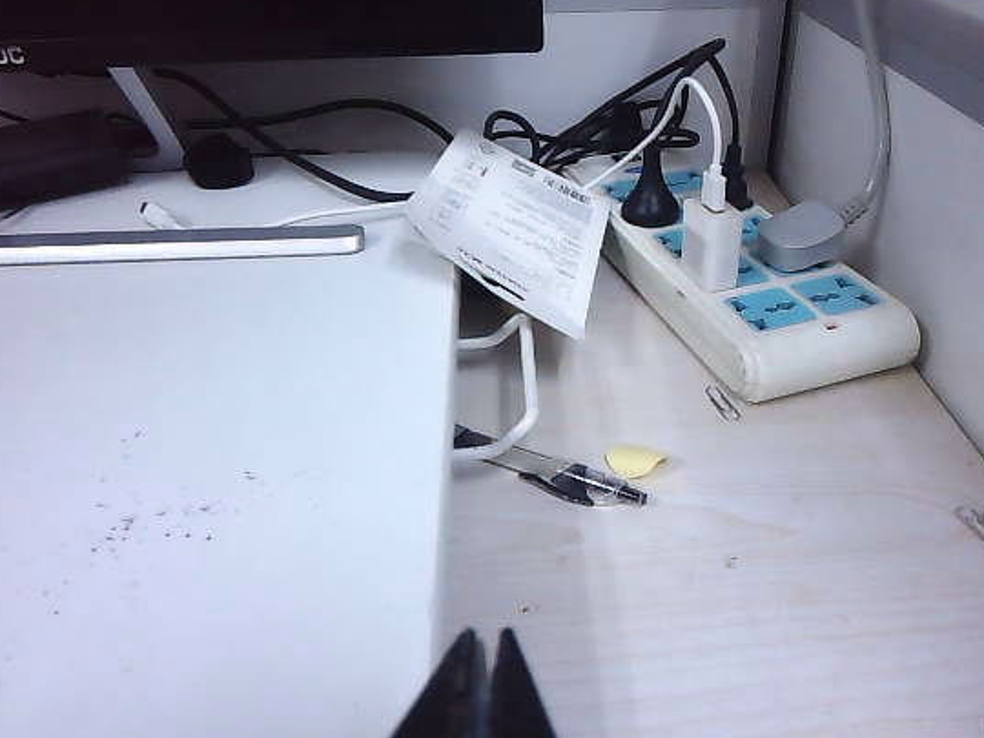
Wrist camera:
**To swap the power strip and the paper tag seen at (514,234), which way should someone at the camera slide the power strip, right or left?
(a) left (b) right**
(a) left

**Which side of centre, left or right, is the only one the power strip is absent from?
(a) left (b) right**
(a) left

